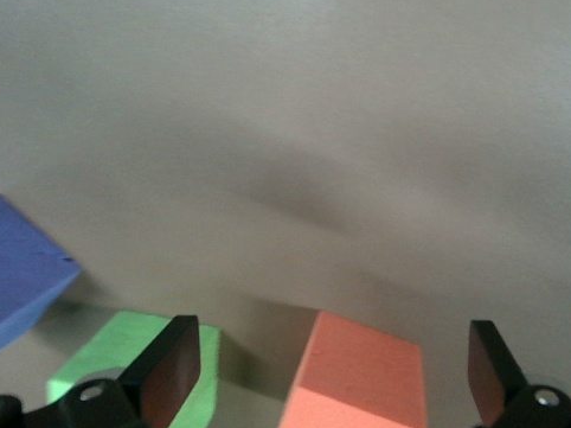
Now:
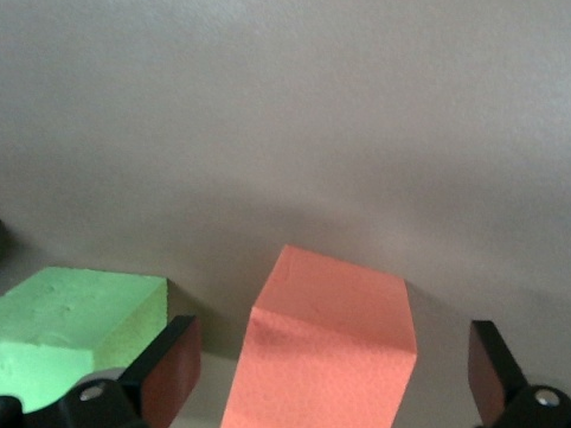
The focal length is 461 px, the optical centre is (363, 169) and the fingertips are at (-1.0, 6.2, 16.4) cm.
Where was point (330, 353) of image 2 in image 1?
[356, 427]
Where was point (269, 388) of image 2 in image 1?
out of view
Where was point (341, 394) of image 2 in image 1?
out of view
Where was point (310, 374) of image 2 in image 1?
out of view
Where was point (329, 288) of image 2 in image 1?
[357, 361]
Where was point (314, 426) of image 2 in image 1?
out of view
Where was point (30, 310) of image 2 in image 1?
[114, 358]
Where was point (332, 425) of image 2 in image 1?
out of view
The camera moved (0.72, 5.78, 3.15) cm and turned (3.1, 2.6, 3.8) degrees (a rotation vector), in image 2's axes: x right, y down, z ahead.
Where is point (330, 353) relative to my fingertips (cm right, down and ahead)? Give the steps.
Match in image 1: (356, 427)
Lens distortion: small
Without the rotation = (356, 427) rotated by (-3.1, -2.6, -3.8) degrees = (353, 462)
Shift in y = 462 - 353 = 109 px
Pixels from centre = 462 - 169 = 293 px
Depth = (focal length · move down - pixels from centre · move ahead) / shift = (461 · 5.78 - 293 · 3.15) / 109 = (2664.58 - 922.95) / 109 = 1741.63 / 109 = 16.0 cm
Right of the camera = (x - centre x) · depth / focal length = (330 - 363) · 16.0 / 461 = -1.1 cm
Down from the camera = (y - centre y) · depth / focal length = (353 - 169) · 16.0 / 461 = 6.4 cm
From the fingertips = (right, down, depth) - fingertips = (-1.1, 6.4, 16.0) - (-1.0, 6.2, 16.4) = (-0.1, 0.2, -0.4) cm
Between the fingers? yes
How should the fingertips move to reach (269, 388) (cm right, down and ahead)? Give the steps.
Match in image 1: out of view, so can't triangulate
Estimated depth ≈ 16.3 cm
Right of the camera = (x - centre x) · depth / focal length = (269 - 363) · 16.3 / 461 = -3.3 cm
Down from the camera = (y - centre y) · depth / focal length = (388 - 169) · 16.3 / 461 = 7.7 cm
From the fingertips = (right, down, depth) - fingertips = (-3.3, 7.7, 16.3) - (-1.0, 6.2, 16.4) = (-2.3, 1.5, -0.1) cm
Between the fingers? maybe
